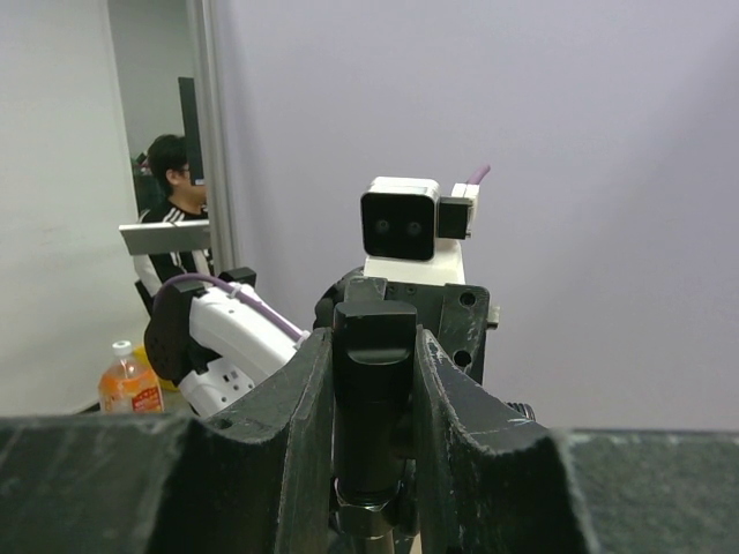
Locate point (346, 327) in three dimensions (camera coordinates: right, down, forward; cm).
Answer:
(-0.9, 1.2, 13.1)

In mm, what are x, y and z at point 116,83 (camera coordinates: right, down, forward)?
(-1511, -1153, 2583)

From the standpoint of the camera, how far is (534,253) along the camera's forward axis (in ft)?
2.024

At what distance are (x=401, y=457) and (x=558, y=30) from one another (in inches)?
23.11

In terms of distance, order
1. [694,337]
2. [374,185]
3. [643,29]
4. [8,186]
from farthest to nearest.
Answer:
[8,186] > [694,337] > [643,29] > [374,185]

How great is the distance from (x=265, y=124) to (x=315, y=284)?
0.260m

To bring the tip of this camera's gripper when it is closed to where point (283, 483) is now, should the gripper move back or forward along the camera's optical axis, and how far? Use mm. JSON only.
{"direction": "back", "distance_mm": 89}

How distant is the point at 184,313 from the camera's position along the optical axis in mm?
437

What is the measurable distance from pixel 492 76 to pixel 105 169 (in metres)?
2.593

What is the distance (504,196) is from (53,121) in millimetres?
2515

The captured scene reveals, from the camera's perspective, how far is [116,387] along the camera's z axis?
0.774m

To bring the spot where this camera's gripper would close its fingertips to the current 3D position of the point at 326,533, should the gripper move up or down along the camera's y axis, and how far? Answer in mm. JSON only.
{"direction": "down", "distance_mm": 40}

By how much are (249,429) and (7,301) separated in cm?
258.9

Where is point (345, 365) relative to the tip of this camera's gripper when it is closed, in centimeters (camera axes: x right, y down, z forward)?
(-0.8, 0.5, -1.9)

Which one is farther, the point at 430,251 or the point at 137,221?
the point at 137,221

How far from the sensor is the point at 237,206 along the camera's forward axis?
74.2cm

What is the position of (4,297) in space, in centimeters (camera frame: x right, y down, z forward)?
(-169.5, 6.0, 202.9)

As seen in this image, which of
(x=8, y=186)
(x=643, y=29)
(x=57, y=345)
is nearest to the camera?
(x=643, y=29)

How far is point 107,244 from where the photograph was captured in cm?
253.2

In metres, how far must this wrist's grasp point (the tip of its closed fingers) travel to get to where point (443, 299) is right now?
0.083

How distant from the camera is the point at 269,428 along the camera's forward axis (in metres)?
0.070

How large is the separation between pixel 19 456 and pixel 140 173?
3.234 m

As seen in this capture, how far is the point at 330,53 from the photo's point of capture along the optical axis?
0.642m

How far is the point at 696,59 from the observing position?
514 millimetres

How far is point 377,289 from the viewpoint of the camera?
9.07 inches

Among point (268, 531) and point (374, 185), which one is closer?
point (268, 531)

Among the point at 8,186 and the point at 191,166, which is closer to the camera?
the point at 191,166
